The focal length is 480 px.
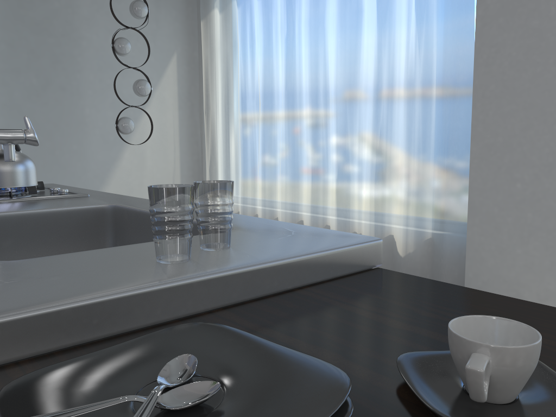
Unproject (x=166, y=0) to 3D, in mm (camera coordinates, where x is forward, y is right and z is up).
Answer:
(5126, -1188, 2211)

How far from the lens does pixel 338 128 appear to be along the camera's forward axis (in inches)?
149

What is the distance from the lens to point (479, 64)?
2.85m

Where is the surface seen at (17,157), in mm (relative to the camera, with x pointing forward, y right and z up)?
(1735, -938, 183)

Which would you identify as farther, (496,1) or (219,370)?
(496,1)

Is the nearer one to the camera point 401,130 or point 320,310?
point 320,310

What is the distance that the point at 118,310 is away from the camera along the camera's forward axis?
0.60 m

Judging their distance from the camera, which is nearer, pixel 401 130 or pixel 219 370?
pixel 219 370

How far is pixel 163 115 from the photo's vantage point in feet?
17.1

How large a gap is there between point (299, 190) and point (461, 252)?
5.24ft

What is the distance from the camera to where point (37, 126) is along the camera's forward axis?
174 inches

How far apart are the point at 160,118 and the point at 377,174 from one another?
269 centimetres

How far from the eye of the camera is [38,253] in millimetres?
1475

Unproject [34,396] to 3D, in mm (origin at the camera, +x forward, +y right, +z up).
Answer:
(366, -185, -143)

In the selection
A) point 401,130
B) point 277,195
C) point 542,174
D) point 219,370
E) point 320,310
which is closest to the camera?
point 219,370

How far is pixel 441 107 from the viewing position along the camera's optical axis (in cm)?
313

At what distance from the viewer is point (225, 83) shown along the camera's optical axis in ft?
16.1

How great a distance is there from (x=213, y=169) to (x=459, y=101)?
2.90 m

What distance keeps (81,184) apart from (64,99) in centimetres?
82

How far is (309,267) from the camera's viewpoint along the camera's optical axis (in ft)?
2.68

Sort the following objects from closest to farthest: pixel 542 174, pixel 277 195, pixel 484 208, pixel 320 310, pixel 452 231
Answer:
pixel 320 310
pixel 542 174
pixel 484 208
pixel 452 231
pixel 277 195

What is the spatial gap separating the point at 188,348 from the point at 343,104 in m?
3.47

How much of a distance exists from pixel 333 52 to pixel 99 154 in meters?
2.55
